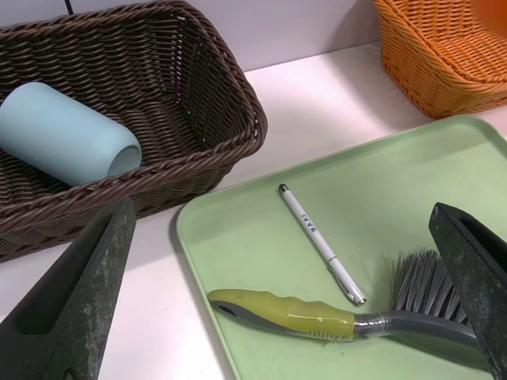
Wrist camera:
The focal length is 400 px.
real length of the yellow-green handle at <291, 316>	4.5 inches.
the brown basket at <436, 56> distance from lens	15.8 inches.
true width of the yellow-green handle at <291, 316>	1.0 inches.
